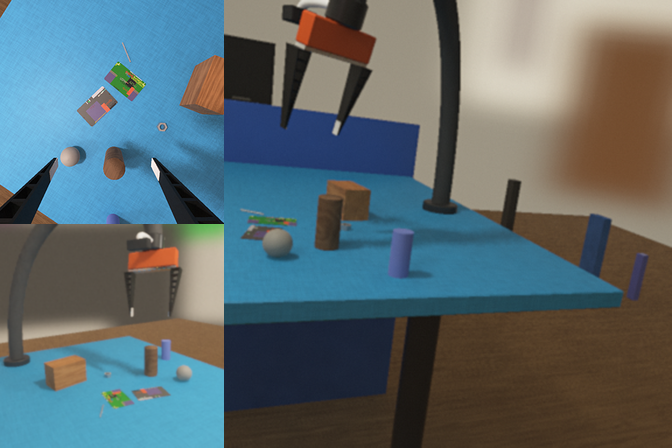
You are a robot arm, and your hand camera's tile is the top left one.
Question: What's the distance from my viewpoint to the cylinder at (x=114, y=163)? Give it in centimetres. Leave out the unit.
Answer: 25.9

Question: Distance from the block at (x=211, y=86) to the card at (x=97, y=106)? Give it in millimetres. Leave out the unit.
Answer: 235

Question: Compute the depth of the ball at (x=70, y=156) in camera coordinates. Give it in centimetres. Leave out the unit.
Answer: 30.4

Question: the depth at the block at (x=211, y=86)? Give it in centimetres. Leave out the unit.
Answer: 27.9

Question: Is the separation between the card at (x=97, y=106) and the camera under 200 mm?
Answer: No

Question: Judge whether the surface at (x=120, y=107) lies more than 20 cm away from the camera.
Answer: Yes

